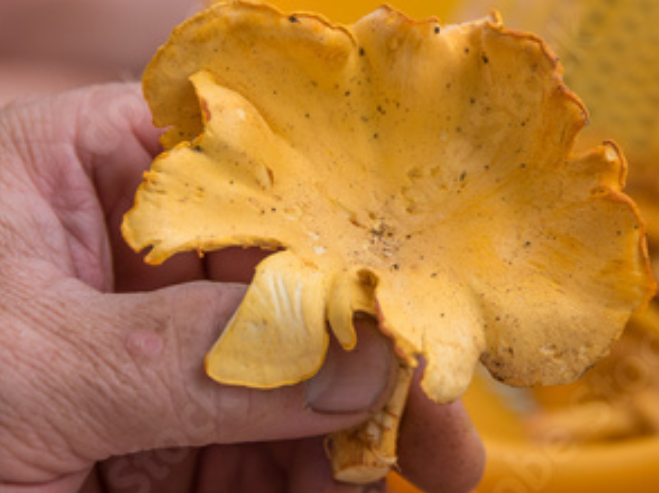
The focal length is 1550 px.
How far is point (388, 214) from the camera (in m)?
0.27
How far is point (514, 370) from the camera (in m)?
0.26
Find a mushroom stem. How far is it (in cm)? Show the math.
Pixel: (370, 438)
Edges: (344, 480), (411, 366)
Apparent size = √((411 - 344)² + (480 - 366)²) = 132 px
Real size ≈ 2.4 cm
Depth = focal length · real size / apparent size = 1550 · 2.4 / 132 = 28.2 cm
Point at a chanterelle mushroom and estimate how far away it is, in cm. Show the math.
Pixel: (388, 200)
Edges: (146, 97), (639, 303)
Apparent size = √((639 - 146)² + (303 - 97)²) = 534 px
Real size ≈ 9.0 cm
Depth = focal length · real size / apparent size = 1550 · 9.0 / 534 = 26.1 cm
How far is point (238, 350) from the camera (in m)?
0.24
